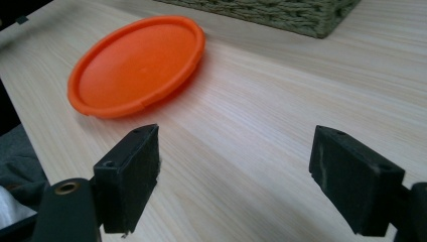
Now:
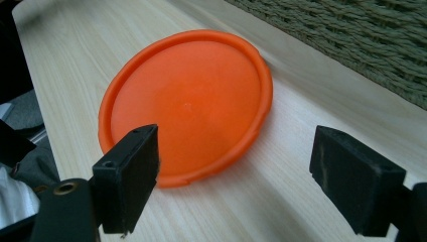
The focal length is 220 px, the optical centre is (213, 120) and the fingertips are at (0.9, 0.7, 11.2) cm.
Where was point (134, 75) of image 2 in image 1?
[97, 57]
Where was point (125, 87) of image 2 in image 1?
[90, 66]
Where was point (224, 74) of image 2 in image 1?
[171, 44]
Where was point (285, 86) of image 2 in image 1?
[217, 43]
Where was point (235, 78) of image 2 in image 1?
[179, 43]
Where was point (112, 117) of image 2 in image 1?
[80, 87]
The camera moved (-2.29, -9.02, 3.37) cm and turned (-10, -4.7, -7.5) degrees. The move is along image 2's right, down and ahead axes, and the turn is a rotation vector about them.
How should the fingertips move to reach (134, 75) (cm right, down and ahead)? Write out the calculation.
Same point in image 1: (97, 57)
Lens distortion: small
Corrected for the turn = (97, 57) rotated by (10, 4.7, 7.5) degrees = (124, 2)
Parallax in y = 2 - 75 = -73 px
Pixels from centre = 2 - 120 = -118 px
Depth = (focal length × move down - pixels from centre × move ahead) / parallax = (220 × (-9.02) - (-118) × 3.37) / (-73) = (-1984.4 - (-397.66)) / (-73) = -1586.74 / (-73) = 21.7 cm
Right of the camera = (x - centre x) × depth / focal length = (134 - 213) × 21.7 / 220 = -7.8 cm
Down from the camera = (y - centre y) × depth / focal length = (75 - 120) × 21.7 / 220 = -4.4 cm
Offset = (right, down, depth) - fingertips = (-7.8, -4.4, 21.7) - (0.9, 0.7, 11.2) = (-8.7, -5.1, 10.5) cm
Between the fingers? no
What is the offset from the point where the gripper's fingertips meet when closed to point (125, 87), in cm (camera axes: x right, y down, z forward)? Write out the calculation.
Same point in image 1: (90, 66)
Lens distortion: small
Corrected for the turn = (90, 66) rotated by (10, 4.7, 7.5) degrees = (116, 11)
Parallax in y = 11 - 87 = -76 px
Pixels from centre = 11 - 120 = -109 px
Depth = (focal length × move down - pixels from centre × move ahead) / parallax = (220 × (-9.02) - (-109) × 3.37) / (-76) = (-1984.4 - (-367.33)) / (-76) = -1617.07 / (-76) = 21.3 cm
Right of the camera = (x - centre x) × depth / focal length = (125 - 213) × 21.3 / 220 = -8.5 cm
Down from the camera = (y - centre y) × depth / focal length = (87 - 120) × 21.3 / 220 = -3.2 cm
Offset = (right, down, depth) - fingertips = (-8.5, -3.2, 21.3) - (0.9, 0.7, 11.2) = (-9.4, -3.9, 10.1) cm
Between the fingers? no
